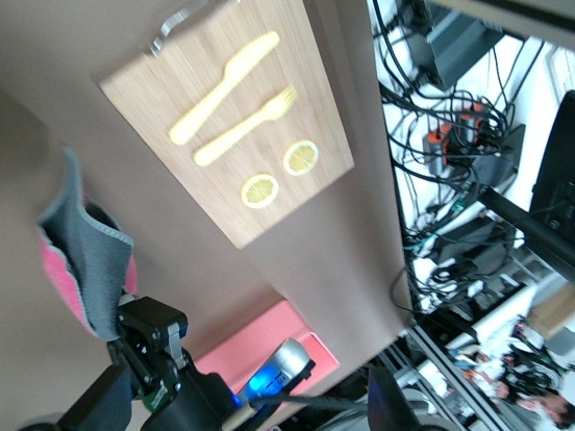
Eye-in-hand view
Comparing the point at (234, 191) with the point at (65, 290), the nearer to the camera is the point at (65, 290).
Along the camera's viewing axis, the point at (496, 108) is 0.80 m out.
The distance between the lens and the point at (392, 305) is 1.19 m.
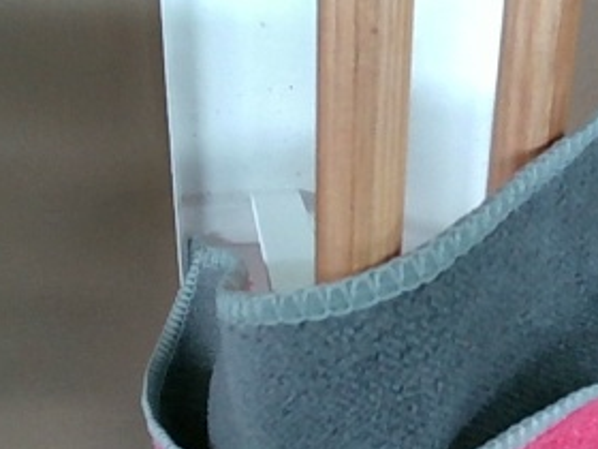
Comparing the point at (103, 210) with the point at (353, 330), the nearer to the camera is the point at (353, 330).
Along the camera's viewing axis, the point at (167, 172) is 0.26 m out.
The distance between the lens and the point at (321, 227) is 0.14 m.
